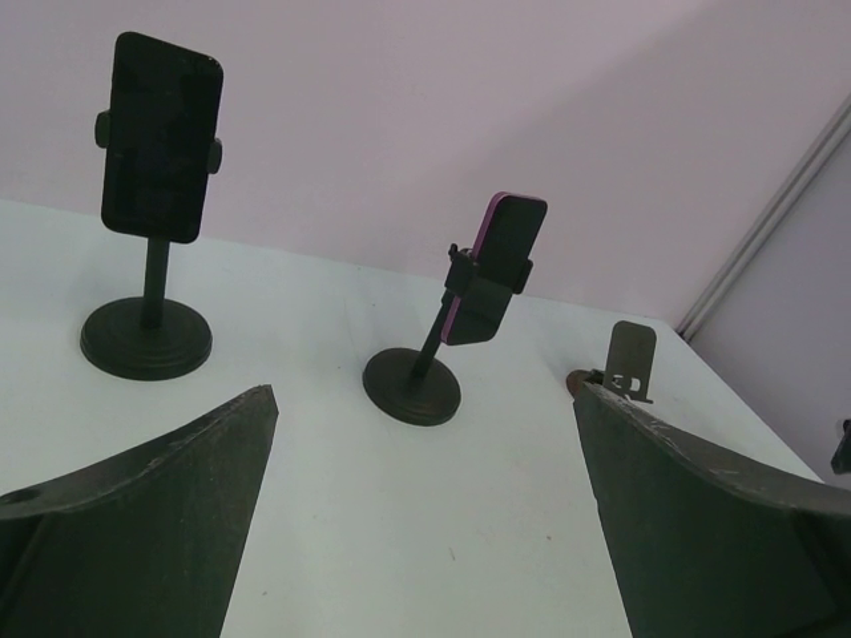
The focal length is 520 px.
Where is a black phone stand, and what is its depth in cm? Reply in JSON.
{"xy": [149, 338], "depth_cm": 48.1}
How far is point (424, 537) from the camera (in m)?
0.433
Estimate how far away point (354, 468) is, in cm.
46.6
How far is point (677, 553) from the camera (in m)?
0.088
